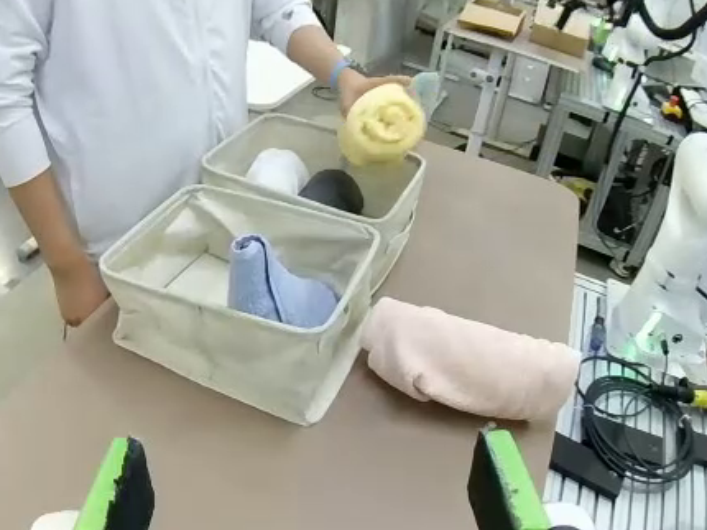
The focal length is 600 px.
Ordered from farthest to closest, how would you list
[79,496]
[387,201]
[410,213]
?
[387,201] > [410,213] > [79,496]

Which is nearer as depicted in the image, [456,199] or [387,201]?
[387,201]

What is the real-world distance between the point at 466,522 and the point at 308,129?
2.101 ft

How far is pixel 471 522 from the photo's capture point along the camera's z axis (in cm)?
57.7

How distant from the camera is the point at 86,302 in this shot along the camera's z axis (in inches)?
31.29

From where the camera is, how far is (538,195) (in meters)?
1.151

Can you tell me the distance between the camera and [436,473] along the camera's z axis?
24.39 inches

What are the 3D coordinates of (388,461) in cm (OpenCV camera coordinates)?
(4.1, 21.2, 62.3)

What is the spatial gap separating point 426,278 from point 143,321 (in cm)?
42.2

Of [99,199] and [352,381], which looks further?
[99,199]

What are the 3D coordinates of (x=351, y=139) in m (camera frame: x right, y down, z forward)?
(-0.002, -0.180, 0.840)

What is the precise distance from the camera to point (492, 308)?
2.803ft

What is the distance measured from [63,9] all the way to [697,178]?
3.178 feet

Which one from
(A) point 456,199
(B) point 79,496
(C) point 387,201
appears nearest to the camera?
(B) point 79,496

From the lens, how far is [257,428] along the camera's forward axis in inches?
24.79

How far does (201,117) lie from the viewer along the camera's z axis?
848mm

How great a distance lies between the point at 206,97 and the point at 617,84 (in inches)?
79.22

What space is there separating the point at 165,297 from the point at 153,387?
12.2 centimetres

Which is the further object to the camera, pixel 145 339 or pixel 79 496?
pixel 145 339

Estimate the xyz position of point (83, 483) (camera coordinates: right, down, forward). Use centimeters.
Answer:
(-27.2, 22.2, 53.3)

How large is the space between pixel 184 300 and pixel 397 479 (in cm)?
29.3

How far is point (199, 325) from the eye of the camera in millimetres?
605

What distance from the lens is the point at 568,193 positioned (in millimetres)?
1184
